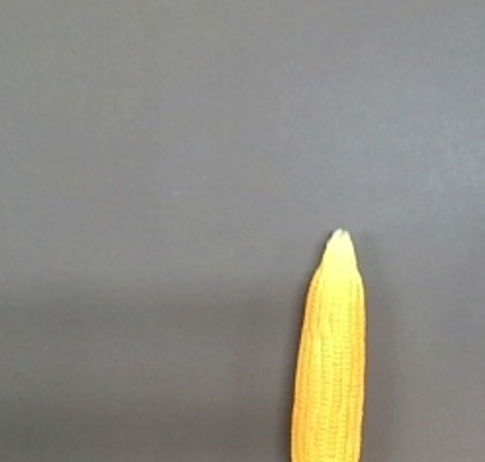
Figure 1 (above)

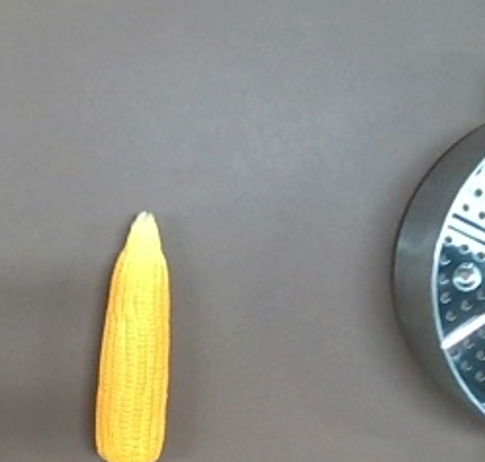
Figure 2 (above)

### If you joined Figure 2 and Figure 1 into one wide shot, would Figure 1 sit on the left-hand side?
yes

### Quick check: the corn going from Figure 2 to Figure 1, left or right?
right

